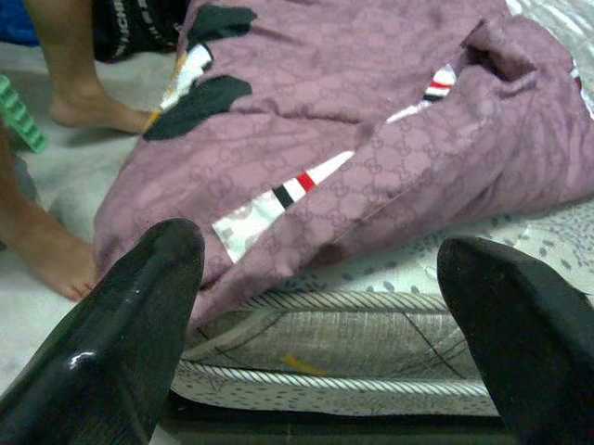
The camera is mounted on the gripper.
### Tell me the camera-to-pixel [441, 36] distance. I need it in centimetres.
42 cm.

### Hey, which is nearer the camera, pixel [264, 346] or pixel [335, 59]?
Pixel [264, 346].

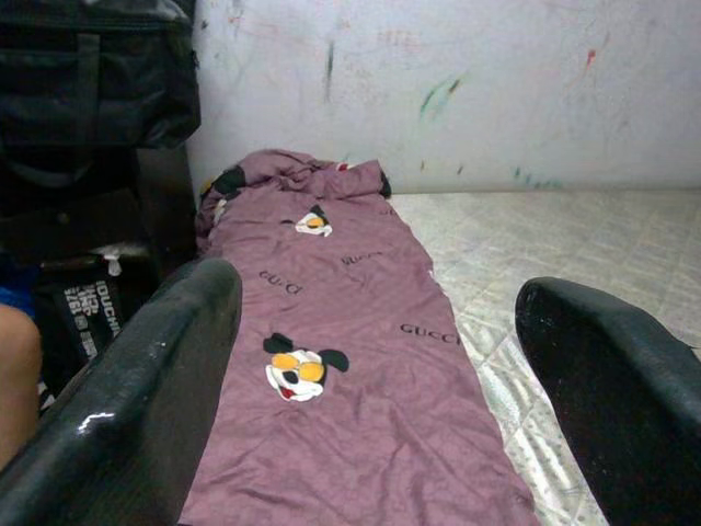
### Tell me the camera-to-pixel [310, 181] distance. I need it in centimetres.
118 cm.

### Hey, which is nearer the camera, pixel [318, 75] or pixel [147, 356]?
Pixel [147, 356].

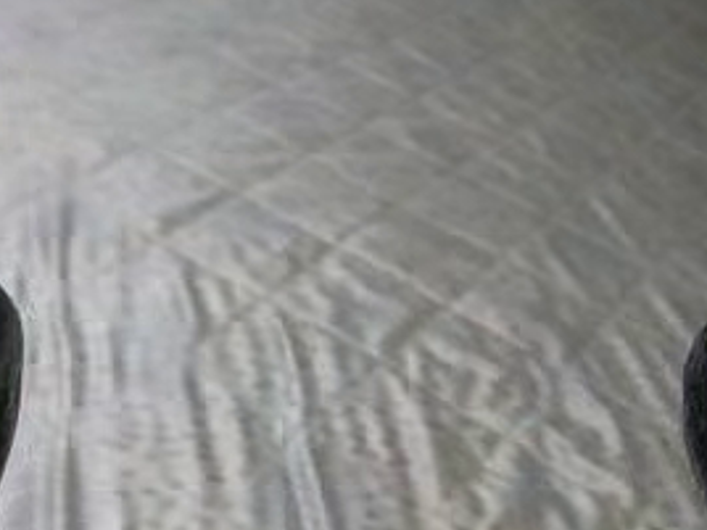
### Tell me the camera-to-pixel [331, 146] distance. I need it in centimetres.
94 cm.

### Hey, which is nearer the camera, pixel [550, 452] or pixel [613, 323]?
Pixel [550, 452].

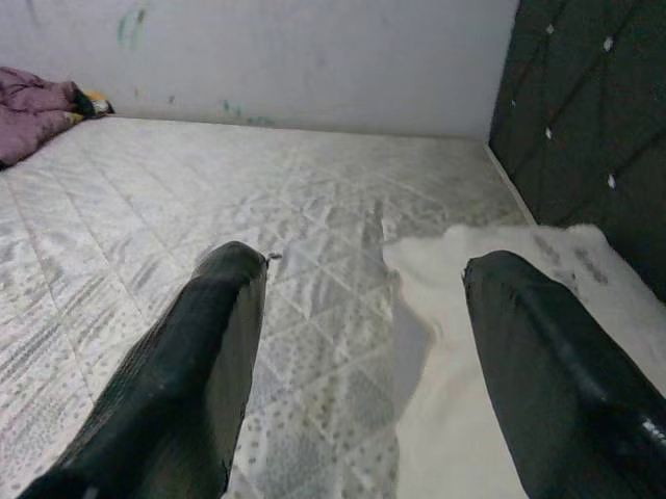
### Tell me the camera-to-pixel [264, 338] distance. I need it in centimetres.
59 cm.

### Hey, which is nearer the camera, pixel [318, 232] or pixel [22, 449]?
Pixel [22, 449].

